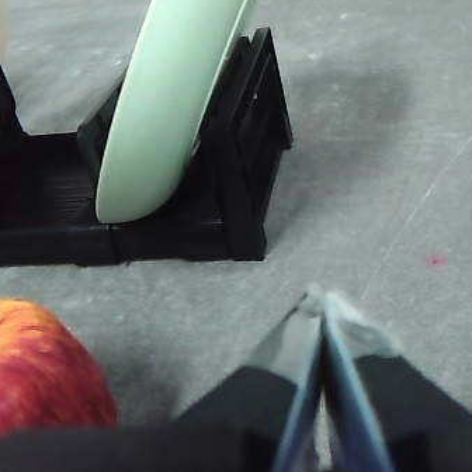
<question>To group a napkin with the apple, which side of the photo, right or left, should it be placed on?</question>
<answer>Left</answer>
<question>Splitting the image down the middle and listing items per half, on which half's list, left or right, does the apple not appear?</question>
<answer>Right</answer>
